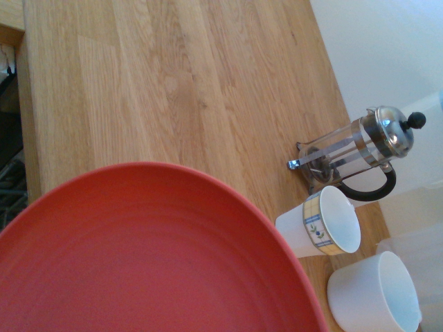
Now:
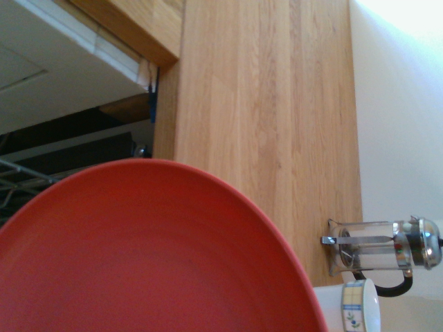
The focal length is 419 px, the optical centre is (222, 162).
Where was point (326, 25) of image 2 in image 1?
out of view
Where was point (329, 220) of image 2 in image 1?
[298, 144]
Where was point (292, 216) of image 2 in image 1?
[236, 151]
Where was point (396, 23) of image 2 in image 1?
out of view
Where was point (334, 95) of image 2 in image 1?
[278, 17]
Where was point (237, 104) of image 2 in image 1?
[122, 57]
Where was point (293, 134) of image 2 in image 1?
[219, 70]
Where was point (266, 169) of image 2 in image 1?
[183, 112]
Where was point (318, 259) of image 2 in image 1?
[289, 185]
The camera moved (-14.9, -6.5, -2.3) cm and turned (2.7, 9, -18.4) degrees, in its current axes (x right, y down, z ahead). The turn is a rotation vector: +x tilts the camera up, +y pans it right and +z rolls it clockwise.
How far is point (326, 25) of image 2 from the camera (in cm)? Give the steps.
Match in image 1: out of view, so can't triangulate
Depth ≈ 75.8 cm
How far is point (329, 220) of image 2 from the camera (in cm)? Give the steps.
Match in image 1: (298, 144)
Lens distortion: small
Without the rotation = (298, 144) rotated by (-2.7, -9, 18.4) degrees = (231, 178)
Parallax in x = 231 − 329 = -98 px
Pixels from centre = 231 − 222 = 9 px
Depth = (focal length × move right − pixels from centre × move ahead) ÷ parallax = (419 × (-14.9) − 9 × (-2.3)) ÷ (-98) = (-6243.1 − (-20.7)) ÷ (-98) = -6222.4 ÷ (-98) = 63.5 cm
